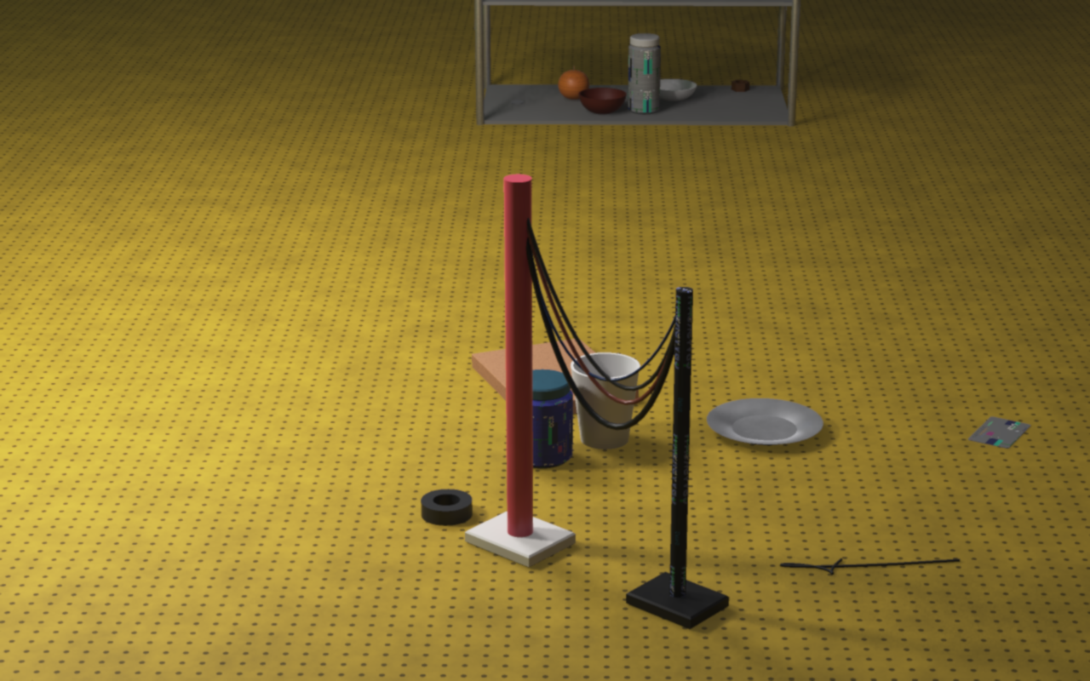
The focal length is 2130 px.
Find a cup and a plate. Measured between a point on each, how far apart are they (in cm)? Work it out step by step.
Cup: pixel (602, 403), depth ≈ 264.0 cm
Plate: pixel (765, 421), depth ≈ 274.0 cm
Offset in the image plane ≈ 21.3 cm
Depth offset = 274.0 - 264.0 = 10.0 cm
Straight-line distance = √(offset in the image plane² + depth offset²) = √(21.3² + 10.0²) = 23.5 cm
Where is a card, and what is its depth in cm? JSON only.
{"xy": [999, 432], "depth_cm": 271.4}
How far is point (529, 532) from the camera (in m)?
2.411
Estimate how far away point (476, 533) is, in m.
2.419
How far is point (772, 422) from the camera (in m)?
2.738
